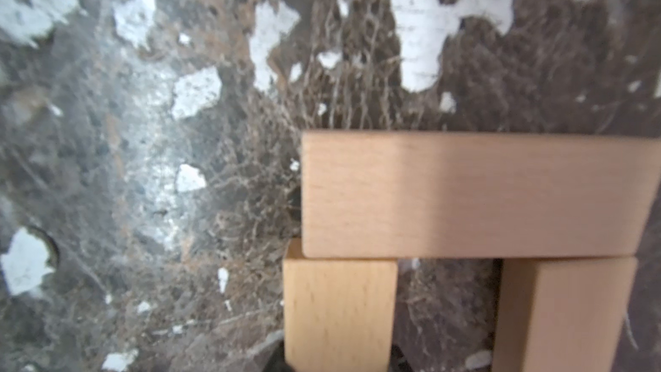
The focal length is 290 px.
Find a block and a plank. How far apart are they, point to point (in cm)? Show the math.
Block: pixel (562, 299), depth ≈ 7.8 cm
Plank: pixel (406, 193), depth ≈ 6.6 cm
Difference in the image plane ≈ 5.3 cm
Depth difference = 7.8 − 6.6 = 1.2 cm
Total distance = √(difference in the image plane² + depth difference²) = √(5.3² + 1.2²) = 5.4 cm
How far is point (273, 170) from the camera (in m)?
0.08
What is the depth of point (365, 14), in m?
0.07
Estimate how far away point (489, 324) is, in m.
0.10
